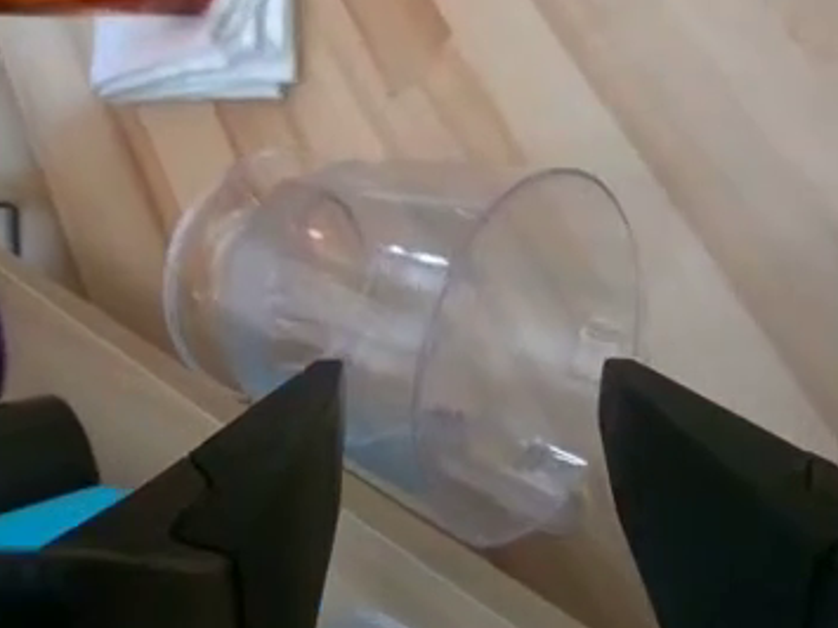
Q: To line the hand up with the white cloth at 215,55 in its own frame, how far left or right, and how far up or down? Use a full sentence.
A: Aligning the claw with the white cloth at 215,55 in the gripper frame takes 0.075 meters left and 0.029 meters up.
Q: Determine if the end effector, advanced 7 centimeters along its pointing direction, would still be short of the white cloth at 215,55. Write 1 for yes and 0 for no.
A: 1
